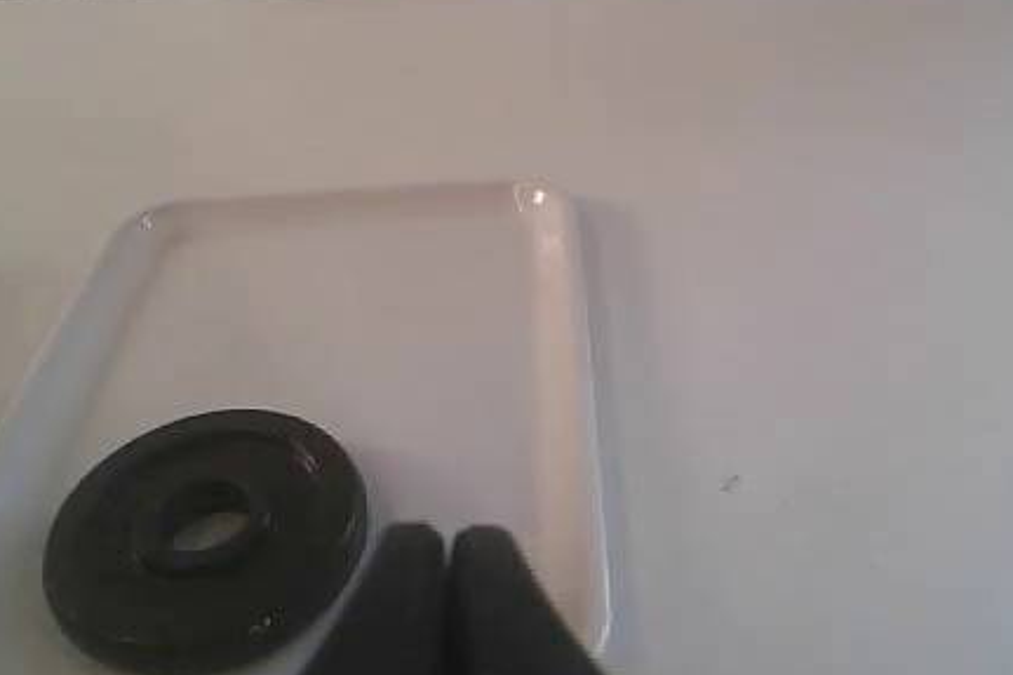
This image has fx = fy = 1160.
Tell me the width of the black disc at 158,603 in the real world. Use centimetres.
9 cm
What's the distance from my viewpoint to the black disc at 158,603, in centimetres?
31 cm
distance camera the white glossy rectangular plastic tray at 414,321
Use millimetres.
414 mm
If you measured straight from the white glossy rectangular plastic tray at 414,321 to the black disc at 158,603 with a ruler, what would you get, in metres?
0.14 m
